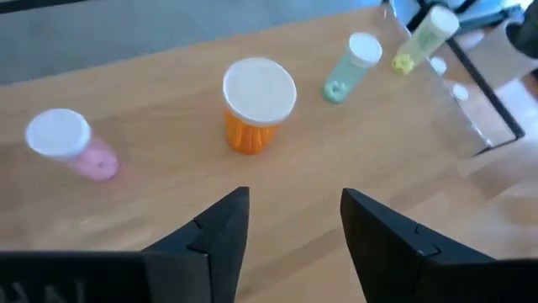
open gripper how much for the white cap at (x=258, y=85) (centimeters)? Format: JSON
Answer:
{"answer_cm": 4.5}
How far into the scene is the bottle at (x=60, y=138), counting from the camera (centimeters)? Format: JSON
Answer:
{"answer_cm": 13.8}
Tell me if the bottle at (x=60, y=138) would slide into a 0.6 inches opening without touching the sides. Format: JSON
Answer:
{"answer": false}
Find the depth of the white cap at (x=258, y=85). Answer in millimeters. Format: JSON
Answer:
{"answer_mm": 168}
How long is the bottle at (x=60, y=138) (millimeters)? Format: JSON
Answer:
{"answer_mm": 62}
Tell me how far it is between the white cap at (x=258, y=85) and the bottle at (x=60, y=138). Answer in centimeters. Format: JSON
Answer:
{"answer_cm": 11.0}
